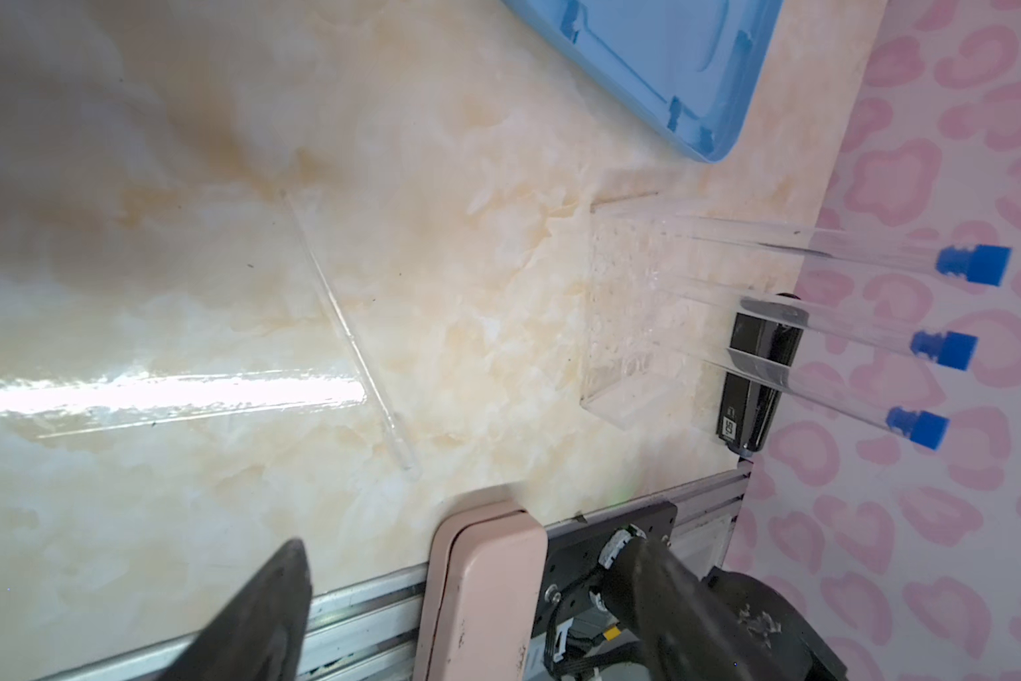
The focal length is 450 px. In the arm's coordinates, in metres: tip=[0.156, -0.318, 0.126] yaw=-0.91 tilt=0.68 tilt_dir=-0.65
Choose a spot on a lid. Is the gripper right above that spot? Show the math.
Lid: at (659, 16)
Spot straight below the gripper: (284, 369)
Error right in the image ≈ 0.225 m
Error up in the image ≈ 0.152 m
Image right, in the arm's axes = (cos(yaw), sin(yaw)) = (cos(-0.91), sin(-0.91)) = (0.614, -0.790)
Image up, in the arm's axes = (-sin(yaw), cos(yaw)) = (0.790, 0.614)
Move = error right × image right + error up × image up = 0.225 × (0.614, -0.790) + 0.152 × (0.790, 0.614) = (0.258, -0.084) m
Target = tip + move = (0.156, -0.318) + (0.258, -0.084) = (0.414, -0.402) m
Length of the move = √(0.258² + (-0.084)²) = 0.271 m
Lined up (within 0.02 m)? 0.271 ≥ 0.02, so no
